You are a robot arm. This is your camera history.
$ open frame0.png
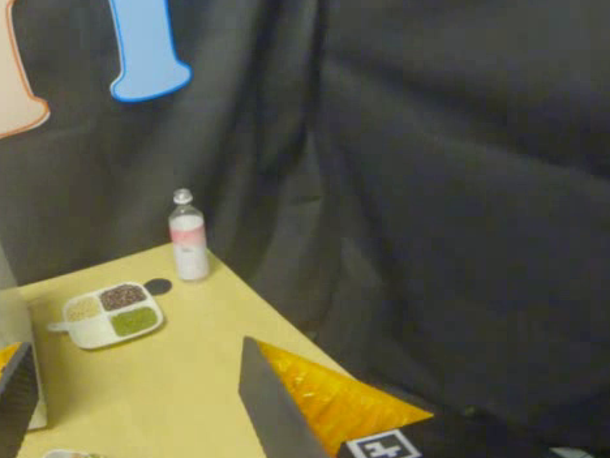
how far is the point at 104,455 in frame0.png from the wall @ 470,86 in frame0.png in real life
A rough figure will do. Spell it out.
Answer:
eight hundred sixty-four millimetres
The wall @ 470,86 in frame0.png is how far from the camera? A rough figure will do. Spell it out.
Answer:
seven hundred seven millimetres
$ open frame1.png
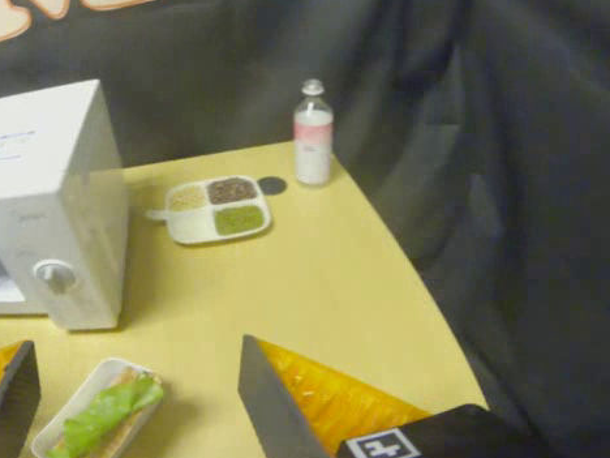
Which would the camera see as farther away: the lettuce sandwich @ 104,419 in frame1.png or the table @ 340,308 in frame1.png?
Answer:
the table
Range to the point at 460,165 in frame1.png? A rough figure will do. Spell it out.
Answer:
nine hundred sixty-four millimetres
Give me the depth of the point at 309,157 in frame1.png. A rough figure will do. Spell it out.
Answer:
six hundred eighty-six millimetres
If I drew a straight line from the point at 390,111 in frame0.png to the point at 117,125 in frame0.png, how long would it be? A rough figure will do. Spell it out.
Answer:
five hundred sixty-four millimetres
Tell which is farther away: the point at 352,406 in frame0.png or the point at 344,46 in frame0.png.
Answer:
the point at 344,46 in frame0.png
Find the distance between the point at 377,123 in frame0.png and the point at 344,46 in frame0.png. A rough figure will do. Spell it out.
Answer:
two hundred one millimetres
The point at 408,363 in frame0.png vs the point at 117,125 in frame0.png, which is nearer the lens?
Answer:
the point at 117,125 in frame0.png
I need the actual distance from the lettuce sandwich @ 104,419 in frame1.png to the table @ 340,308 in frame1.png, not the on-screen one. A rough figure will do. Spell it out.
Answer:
three hundred twenty-four millimetres
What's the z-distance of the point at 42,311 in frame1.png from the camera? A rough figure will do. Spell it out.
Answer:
four hundred forty-six millimetres
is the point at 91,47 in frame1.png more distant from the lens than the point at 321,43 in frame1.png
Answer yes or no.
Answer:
no
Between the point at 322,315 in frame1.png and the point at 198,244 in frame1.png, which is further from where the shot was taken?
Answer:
the point at 198,244 in frame1.png
